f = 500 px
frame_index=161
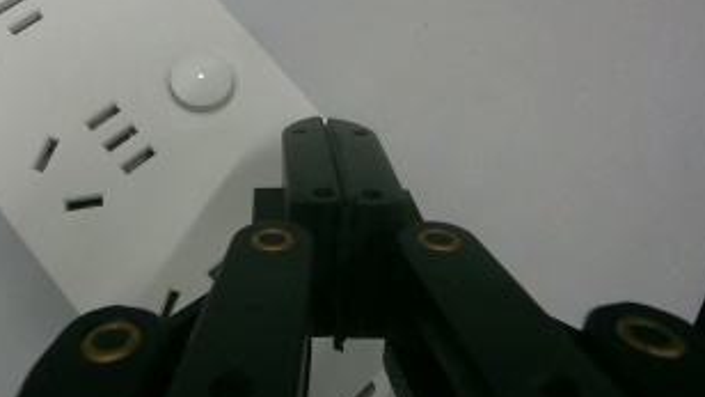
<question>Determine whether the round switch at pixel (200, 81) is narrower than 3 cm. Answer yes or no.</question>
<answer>yes</answer>
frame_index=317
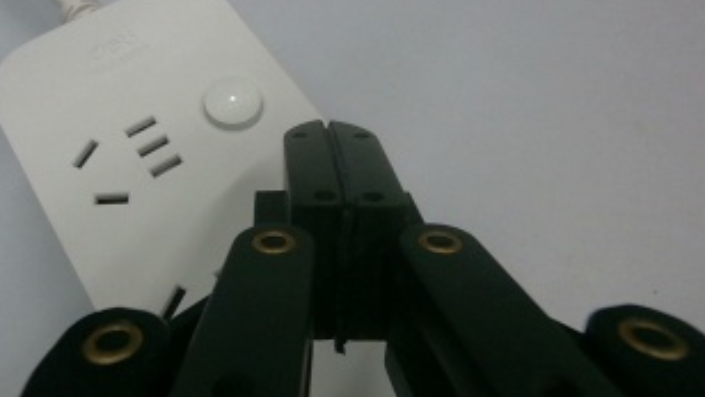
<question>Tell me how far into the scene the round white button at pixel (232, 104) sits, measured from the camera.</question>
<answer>12.4 cm</answer>
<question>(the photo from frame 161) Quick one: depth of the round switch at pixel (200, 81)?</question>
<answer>11.3 cm</answer>
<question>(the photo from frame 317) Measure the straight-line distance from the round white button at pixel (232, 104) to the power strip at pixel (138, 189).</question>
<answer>3.1 cm</answer>
